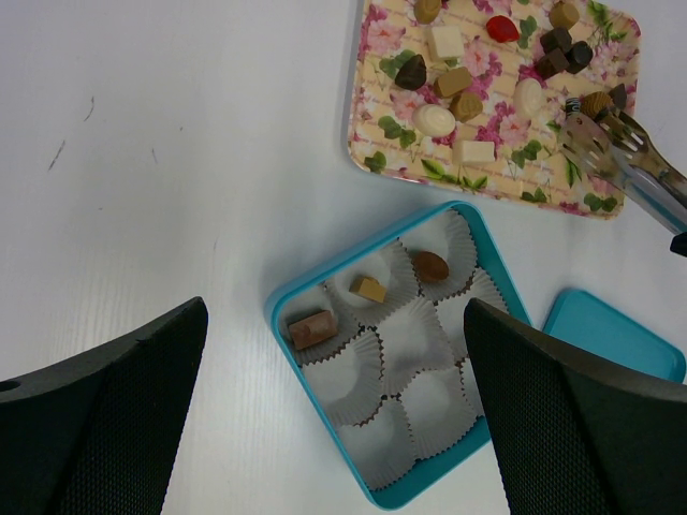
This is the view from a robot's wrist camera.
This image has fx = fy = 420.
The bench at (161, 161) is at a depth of thirty-two centimetres.
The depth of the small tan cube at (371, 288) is thirty-four centimetres.
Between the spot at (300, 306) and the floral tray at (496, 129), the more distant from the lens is the floral tray at (496, 129).
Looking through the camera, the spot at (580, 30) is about forty-two centimetres away.
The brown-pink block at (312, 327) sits thirty-three centimetres from the camera.
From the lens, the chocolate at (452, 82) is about thirty-six centimetres away.
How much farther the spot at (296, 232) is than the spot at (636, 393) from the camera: twenty-eight centimetres.
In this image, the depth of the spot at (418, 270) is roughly thirty-five centimetres.
